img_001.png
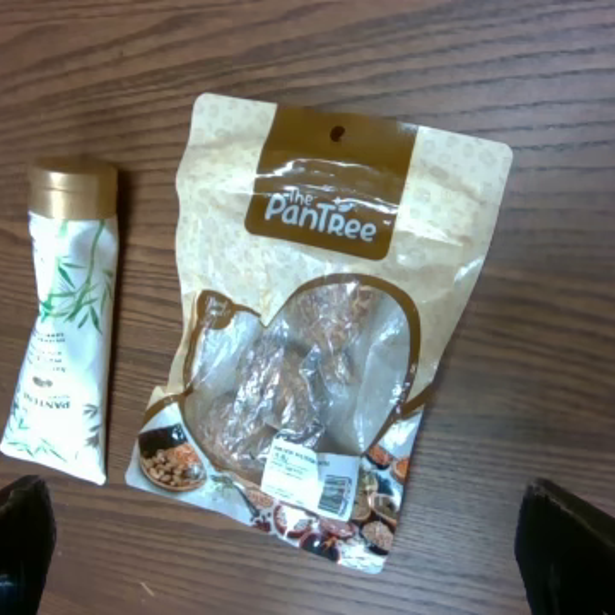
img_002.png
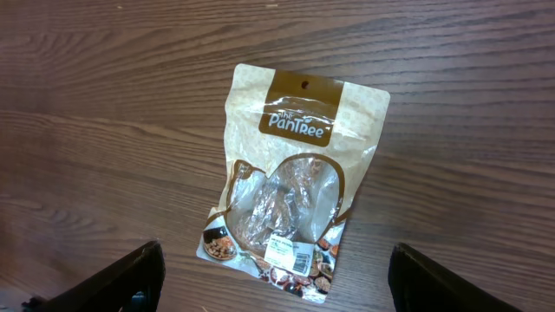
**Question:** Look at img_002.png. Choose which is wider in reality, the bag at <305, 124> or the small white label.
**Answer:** bag

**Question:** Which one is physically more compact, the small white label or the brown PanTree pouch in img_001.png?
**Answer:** small white label

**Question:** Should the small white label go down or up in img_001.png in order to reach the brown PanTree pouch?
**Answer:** up

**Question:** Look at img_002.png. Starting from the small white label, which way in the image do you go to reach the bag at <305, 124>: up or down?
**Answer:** up

